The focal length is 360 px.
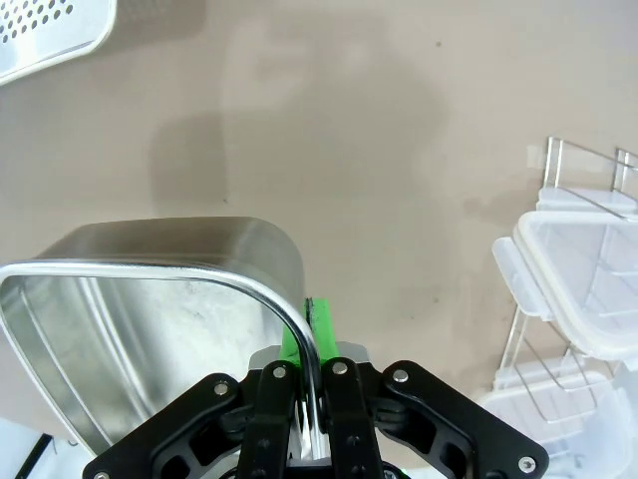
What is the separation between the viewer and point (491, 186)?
0.258m

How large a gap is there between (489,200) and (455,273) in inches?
2.65

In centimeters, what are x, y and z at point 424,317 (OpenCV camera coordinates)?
(8.8, 6.3, 30.2)

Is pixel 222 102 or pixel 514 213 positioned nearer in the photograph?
pixel 222 102

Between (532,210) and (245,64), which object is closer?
(245,64)

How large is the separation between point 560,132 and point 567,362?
25.3cm

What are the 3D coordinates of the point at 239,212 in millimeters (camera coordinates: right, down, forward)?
(-63, -25, 268)

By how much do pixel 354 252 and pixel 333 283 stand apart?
3.1 centimetres

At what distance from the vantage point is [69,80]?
229mm

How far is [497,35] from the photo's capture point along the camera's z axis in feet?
0.700

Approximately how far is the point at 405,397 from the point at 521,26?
0.270 m

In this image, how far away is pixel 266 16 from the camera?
8.39 inches

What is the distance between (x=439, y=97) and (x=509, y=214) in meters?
0.110

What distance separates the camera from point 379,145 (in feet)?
0.814

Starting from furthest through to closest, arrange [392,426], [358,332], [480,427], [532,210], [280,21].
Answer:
[358,332] → [532,210] → [280,21] → [392,426] → [480,427]

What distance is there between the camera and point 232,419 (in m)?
0.096

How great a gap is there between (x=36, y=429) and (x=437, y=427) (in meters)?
0.668

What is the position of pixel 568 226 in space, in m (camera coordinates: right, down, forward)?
(0.216, -0.017, 0.268)

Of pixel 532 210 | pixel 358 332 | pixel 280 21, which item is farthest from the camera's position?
pixel 358 332

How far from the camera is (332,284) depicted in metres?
0.291

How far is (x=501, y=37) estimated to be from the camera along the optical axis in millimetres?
214

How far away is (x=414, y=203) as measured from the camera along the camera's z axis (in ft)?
0.866
